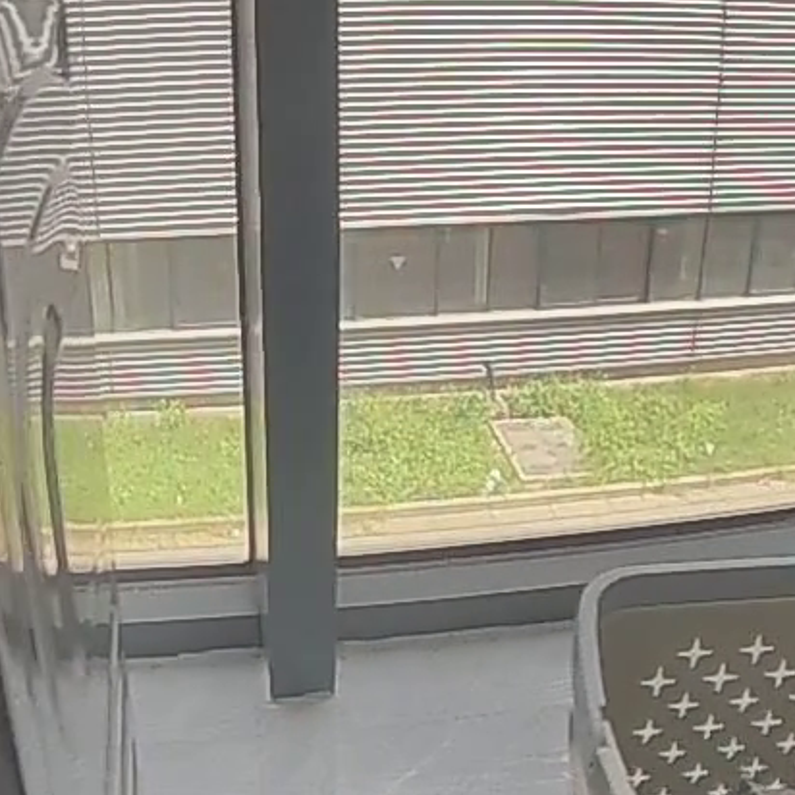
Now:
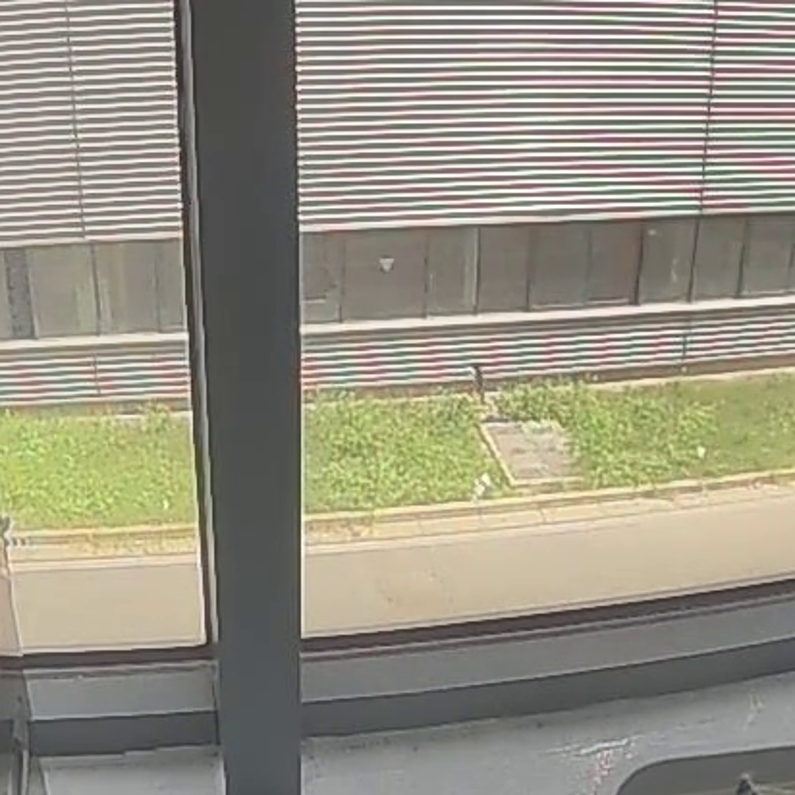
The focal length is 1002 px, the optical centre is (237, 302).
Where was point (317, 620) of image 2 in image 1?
[345, 541]
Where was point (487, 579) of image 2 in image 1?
[495, 505]
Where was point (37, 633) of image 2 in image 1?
[98, 551]
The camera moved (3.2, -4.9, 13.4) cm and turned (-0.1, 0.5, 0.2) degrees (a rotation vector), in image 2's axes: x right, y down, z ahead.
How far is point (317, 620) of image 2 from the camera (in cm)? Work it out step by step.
Same point in image 1: (345, 541)
Lens distortion: too large to triangulate
Depth ≈ 95.5 cm
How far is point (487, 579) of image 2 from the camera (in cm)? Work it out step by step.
Same point in image 1: (495, 505)
Lens distortion: too large to triangulate
Depth ≈ 95.6 cm
